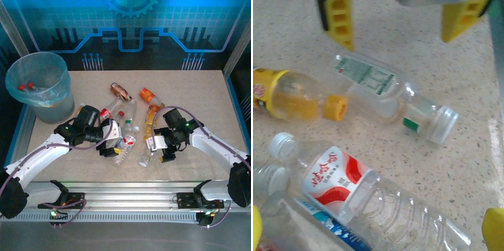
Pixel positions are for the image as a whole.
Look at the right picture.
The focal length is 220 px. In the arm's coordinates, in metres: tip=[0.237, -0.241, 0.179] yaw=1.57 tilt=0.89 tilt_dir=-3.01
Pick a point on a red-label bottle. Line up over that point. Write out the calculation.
Red-label bottle: pixel (373, 201)
Going straight down, the gripper lands at: (392, 227)
Error right in the picture ~ -0.015 m
Error up in the picture ~ 0.022 m
Picture right, in the arm's axes = (cos(yaw), sin(yaw)) = (cos(1.57), sin(1.57)) = (0.001, 1.000)
Picture up, in the arm's axes = (-sin(yaw), cos(yaw)) = (-1.000, 0.001)
Move = error right * picture right + error up * picture up = -0.015 * (0.001, 1.000) + 0.022 * (-1.000, 0.001) = (-0.022, -0.015) m
New position = tip + move = (0.237, -0.241) + (-0.022, -0.015) = (0.215, -0.256) m
Length of the move = sqrt((-0.022)**2 + (-0.015)**2) = 0.027 m
Lined up already (within 0.02 m)? 0.027 >= 0.02, so no
